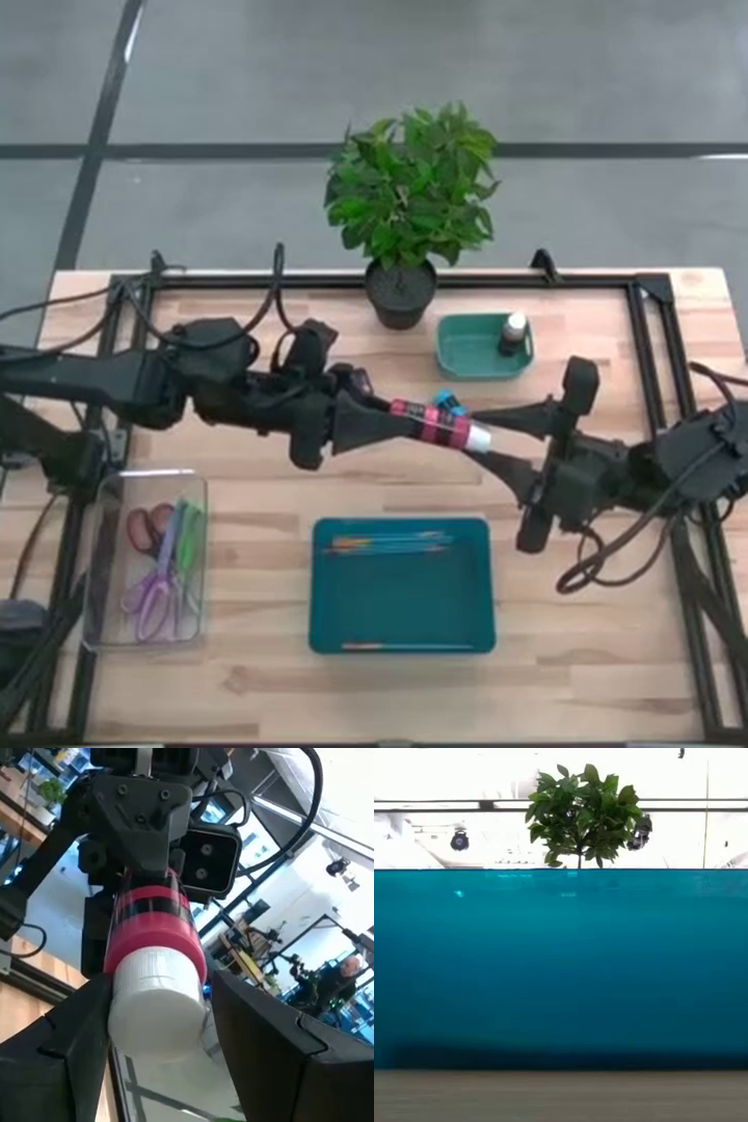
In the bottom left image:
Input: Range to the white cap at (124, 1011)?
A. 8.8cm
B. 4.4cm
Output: A. 8.8cm
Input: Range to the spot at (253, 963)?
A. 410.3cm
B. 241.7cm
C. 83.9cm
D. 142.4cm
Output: A. 410.3cm
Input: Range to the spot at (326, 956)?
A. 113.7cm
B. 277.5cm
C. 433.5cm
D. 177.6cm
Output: C. 433.5cm
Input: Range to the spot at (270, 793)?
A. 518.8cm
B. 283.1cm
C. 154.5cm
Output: A. 518.8cm
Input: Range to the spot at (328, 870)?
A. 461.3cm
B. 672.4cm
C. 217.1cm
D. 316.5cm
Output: A. 461.3cm
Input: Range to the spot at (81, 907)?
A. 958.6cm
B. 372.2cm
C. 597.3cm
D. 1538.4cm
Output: B. 372.2cm
